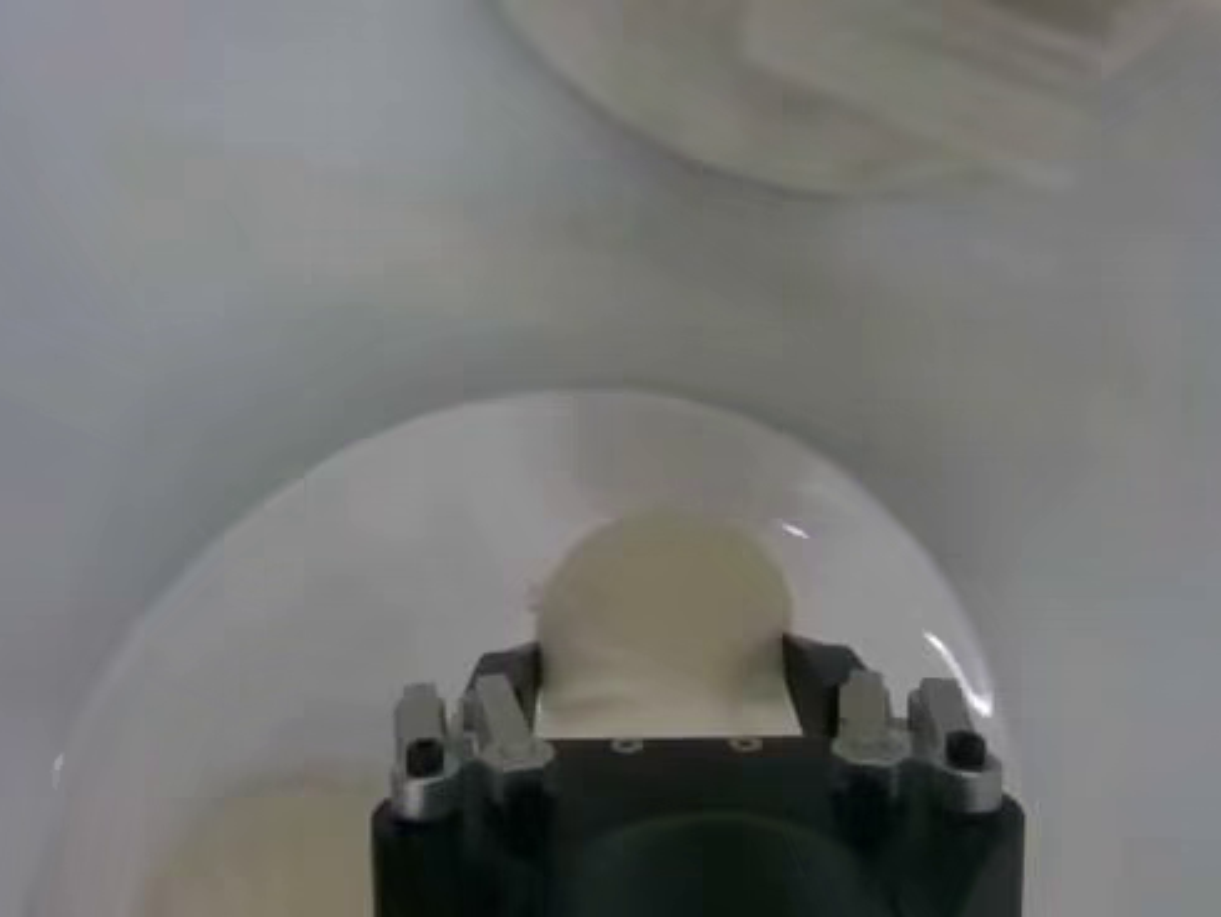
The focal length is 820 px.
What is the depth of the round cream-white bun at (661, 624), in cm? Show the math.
Actual span ~ 7.0 cm
Edge pixels: (536, 624), (791, 624)
Apparent span = 791 - 536 = 255 px
Depth = focal length * actual span / apparent span = 820 * 7.0 / 255 = 22.5 cm
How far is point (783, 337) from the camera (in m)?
0.298
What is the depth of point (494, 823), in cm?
14.4
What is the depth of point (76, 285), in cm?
23.8
